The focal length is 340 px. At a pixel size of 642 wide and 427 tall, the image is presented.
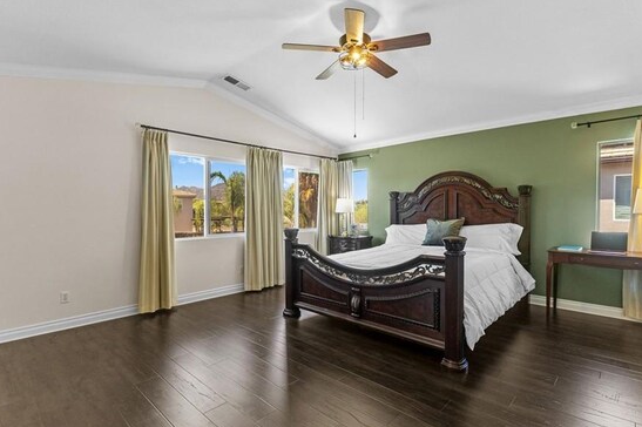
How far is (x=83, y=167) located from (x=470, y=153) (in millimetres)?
5009

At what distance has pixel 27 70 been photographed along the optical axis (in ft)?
11.3

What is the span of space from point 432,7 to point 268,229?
3663 millimetres

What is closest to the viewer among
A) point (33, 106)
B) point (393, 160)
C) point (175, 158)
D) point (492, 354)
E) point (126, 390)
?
point (126, 390)

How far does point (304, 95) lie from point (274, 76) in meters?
0.54

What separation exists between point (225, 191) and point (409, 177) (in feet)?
9.79

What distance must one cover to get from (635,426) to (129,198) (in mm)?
4892

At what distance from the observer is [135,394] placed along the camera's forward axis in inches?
92.3

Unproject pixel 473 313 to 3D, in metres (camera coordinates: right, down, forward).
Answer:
(1.23, 0.81, 2.68)

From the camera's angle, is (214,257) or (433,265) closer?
(433,265)

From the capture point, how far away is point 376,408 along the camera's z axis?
2110 mm

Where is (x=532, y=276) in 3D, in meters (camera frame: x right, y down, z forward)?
(2.76, 0.82, 4.33)

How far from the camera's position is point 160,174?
4.20 m

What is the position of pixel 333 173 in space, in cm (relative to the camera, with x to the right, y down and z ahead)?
(25, -78, 641)

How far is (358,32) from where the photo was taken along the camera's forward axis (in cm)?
257

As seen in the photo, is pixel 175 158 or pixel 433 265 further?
pixel 175 158

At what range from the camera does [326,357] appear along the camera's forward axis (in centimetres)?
285

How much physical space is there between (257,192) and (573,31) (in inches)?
161

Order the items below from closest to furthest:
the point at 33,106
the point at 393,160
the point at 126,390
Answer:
the point at 126,390 < the point at 33,106 < the point at 393,160

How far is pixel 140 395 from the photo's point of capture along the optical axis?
232 centimetres

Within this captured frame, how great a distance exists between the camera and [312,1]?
279cm

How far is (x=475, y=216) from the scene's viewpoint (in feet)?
15.5

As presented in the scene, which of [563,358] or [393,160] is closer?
[563,358]
